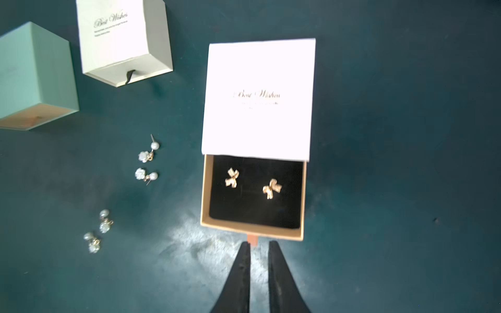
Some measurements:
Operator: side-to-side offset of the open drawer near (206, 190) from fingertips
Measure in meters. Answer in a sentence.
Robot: Seen from the wrist camera, the open drawer near (206, 190) is offset from the fingertips by 0.044m to the left.
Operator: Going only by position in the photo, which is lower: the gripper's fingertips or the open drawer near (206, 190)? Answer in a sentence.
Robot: In the photo, the gripper's fingertips appear lower than the open drawer near (206, 190).
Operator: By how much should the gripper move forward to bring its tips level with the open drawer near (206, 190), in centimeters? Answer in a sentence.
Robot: In the pointing direction, the distance still to close between the jaws and the open drawer near (206, 190) is 7.2cm.
